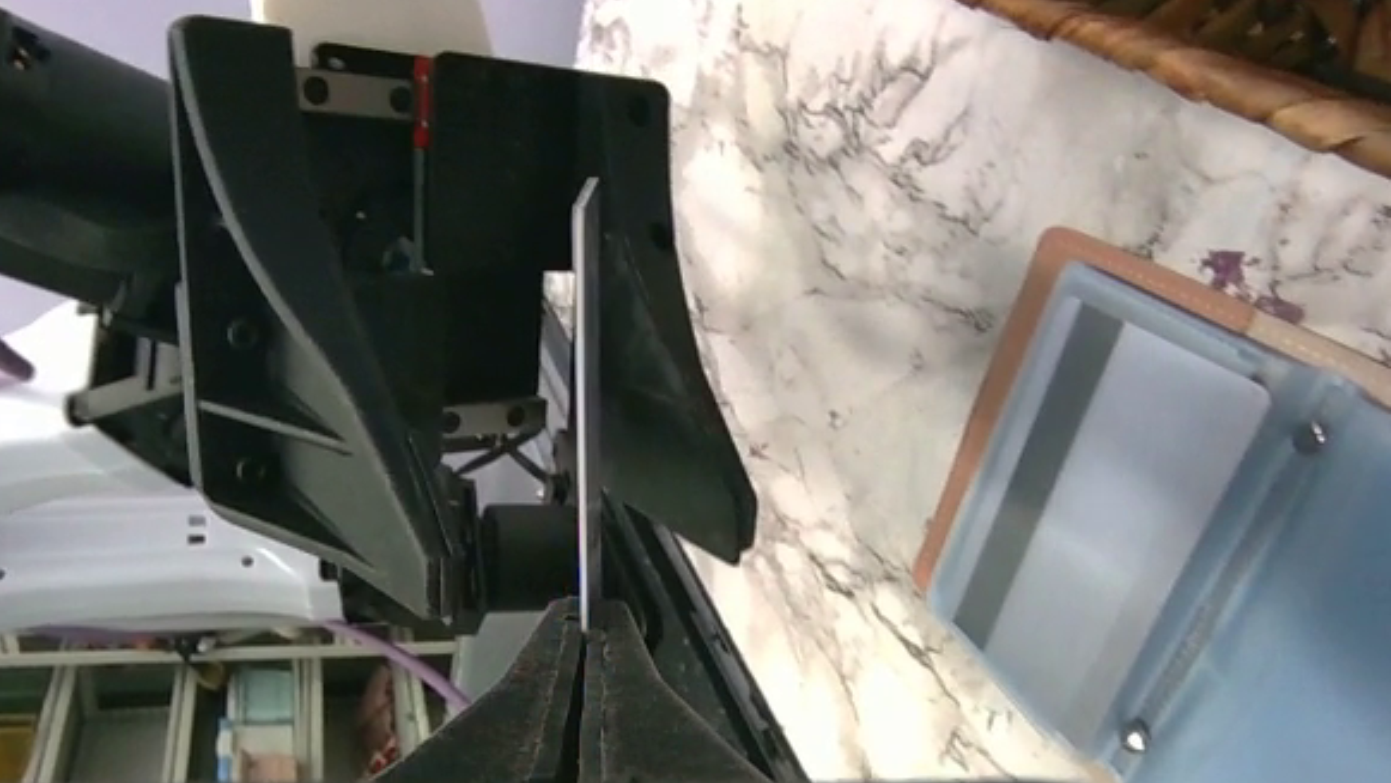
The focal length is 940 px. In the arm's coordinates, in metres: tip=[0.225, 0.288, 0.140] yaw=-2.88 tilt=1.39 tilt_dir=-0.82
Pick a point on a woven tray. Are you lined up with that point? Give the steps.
Woven tray: at (1255, 13)
Going straight down, the gripper lands at: (1144, 621)
Error right in the image ≈ 0.052 m
Error up in the image ≈ 0.097 m
Image right, in the arm's axes = (cos(yaw), sin(yaw)) = (cos(-2.88), sin(-2.88)) = (-0.966, -0.259)
Image up, in the arm's axes = (-sin(yaw), cos(yaw)) = (0.259, -0.966)
Move = error right × image right + error up × image up = 0.052 × (-0.966, -0.259) + 0.097 × (0.259, -0.966) = (-0.025, -0.107) m
Goal = tip + move = (0.225, 0.288) + (-0.025, -0.107) = (0.200, 0.181) m
Distance to move = √((-0.025)² + (-0.107)²) = 0.110 m
Lined up (within 0.02 m)? 0.110 ≥ 0.02, so no
